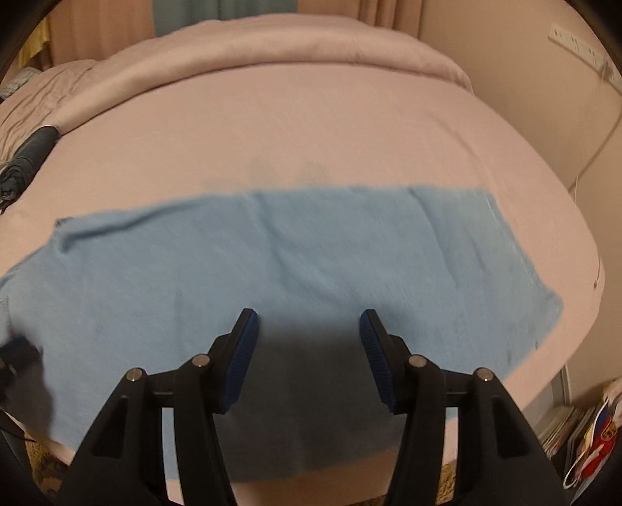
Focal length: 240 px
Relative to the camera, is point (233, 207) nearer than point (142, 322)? No
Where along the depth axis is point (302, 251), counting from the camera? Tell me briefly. Point (302, 251) appears at a camera distance of 165mm.
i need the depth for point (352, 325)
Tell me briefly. Point (352, 325) sits 138mm from the camera.
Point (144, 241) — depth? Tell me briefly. The estimated depth of point (144, 241) from the camera is 165mm.
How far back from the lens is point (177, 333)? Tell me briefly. The camera's distance to point (177, 333) comes out to 134mm.
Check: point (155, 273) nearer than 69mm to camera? No
